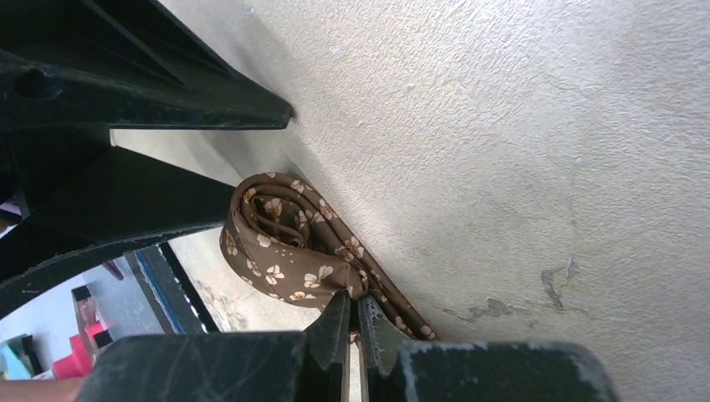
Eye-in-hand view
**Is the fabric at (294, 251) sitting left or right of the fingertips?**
Left.

